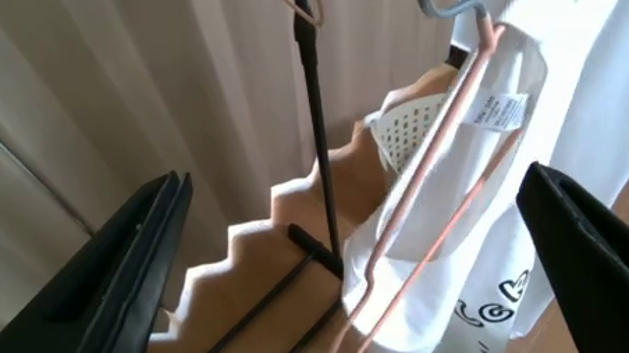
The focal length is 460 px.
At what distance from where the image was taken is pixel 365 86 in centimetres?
136.0

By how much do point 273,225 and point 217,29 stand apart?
2.210ft

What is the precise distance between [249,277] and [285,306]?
143mm

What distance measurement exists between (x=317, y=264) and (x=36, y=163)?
2.503ft

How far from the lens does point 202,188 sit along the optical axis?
3.566ft

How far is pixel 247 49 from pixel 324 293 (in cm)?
66.6

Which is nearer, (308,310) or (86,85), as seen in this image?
(86,85)

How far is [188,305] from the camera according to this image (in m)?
1.248

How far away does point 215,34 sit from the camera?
871 mm

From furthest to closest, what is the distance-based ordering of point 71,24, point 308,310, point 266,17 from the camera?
point 308,310
point 266,17
point 71,24

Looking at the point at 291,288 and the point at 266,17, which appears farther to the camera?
the point at 291,288

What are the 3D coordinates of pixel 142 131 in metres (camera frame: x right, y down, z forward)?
(-0.326, -0.085, 0.873)

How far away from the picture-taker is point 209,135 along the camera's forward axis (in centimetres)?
100.5

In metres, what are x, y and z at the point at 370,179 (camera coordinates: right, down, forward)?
(0.180, 0.012, 1.436)

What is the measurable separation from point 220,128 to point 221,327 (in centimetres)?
54.2

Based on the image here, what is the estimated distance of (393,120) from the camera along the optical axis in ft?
3.982

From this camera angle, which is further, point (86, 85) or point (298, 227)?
point (298, 227)

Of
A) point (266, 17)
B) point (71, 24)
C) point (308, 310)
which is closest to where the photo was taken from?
point (71, 24)

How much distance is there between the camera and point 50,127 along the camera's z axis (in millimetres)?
740

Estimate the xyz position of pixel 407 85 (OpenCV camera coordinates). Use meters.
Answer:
(0.311, -0.304, 1.531)

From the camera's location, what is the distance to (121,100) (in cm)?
80.8

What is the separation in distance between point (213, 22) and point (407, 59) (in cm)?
74.8

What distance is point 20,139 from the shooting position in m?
0.712
